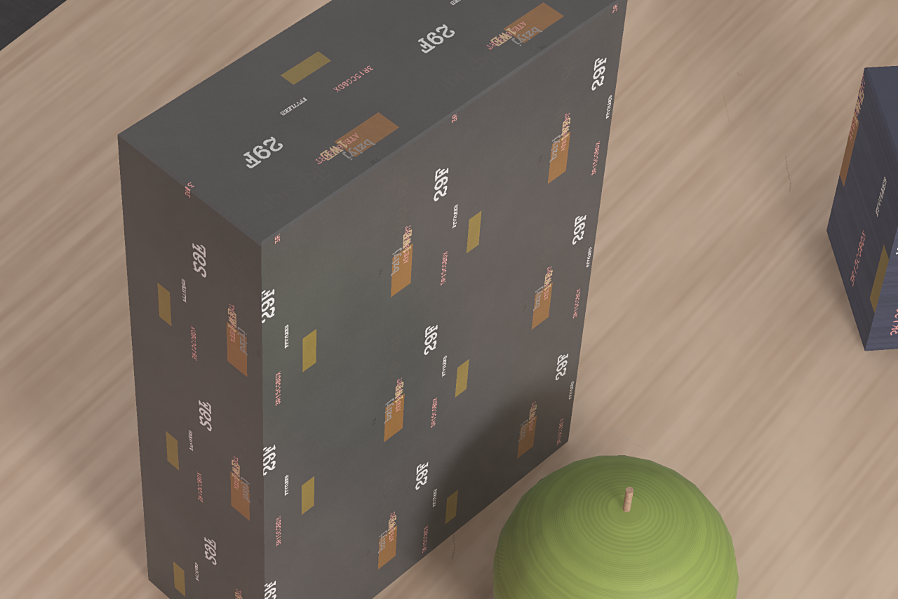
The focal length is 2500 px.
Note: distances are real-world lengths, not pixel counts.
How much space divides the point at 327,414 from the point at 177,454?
5.9 centimetres

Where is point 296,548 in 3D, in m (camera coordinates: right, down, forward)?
(-0.049, 0.081, 0.809)

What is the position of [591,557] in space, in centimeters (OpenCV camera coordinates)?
(4.6, 8.3, 80.4)

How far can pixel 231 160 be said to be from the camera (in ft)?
2.324

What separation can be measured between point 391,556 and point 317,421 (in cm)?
11.2

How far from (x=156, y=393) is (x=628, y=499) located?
0.510 feet

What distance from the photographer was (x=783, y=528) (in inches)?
35.67

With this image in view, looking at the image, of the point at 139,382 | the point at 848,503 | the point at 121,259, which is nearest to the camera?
the point at 139,382

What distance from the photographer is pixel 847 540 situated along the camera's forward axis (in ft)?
2.965

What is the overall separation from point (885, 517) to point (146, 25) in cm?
38.3

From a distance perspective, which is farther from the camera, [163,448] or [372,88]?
[163,448]

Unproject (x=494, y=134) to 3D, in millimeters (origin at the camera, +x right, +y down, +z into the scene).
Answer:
(14, -50, 751)

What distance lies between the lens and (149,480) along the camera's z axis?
2.719 ft

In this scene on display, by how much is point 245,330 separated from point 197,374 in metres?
0.045

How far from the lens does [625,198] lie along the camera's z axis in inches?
39.93

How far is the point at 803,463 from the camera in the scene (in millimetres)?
927

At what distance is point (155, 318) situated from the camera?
0.760 m

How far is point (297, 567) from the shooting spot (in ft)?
2.683

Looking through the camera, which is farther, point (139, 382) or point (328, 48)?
point (139, 382)

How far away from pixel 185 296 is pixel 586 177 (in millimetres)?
149

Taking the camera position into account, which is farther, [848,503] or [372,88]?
[848,503]

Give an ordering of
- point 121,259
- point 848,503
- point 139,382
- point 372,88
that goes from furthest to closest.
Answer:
point 121,259 > point 848,503 > point 139,382 > point 372,88

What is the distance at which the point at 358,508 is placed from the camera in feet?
2.713
